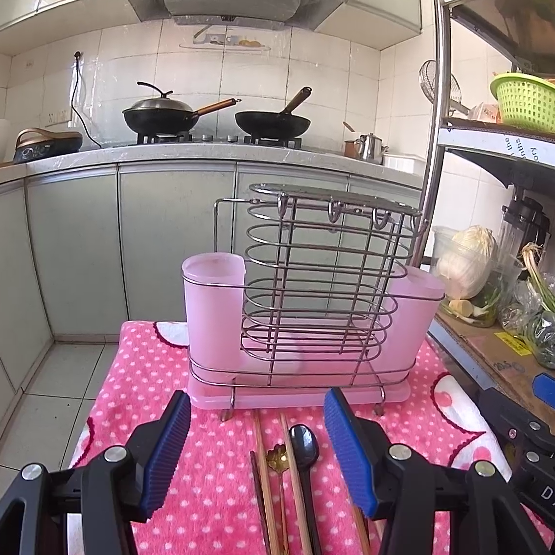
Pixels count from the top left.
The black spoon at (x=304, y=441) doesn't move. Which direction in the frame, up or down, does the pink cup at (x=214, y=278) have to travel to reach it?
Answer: down
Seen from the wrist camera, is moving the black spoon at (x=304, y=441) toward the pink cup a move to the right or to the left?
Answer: left
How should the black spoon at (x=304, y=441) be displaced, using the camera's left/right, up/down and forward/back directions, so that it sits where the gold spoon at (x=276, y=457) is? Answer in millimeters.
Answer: 29 mm left, 12 mm down, 11 mm back
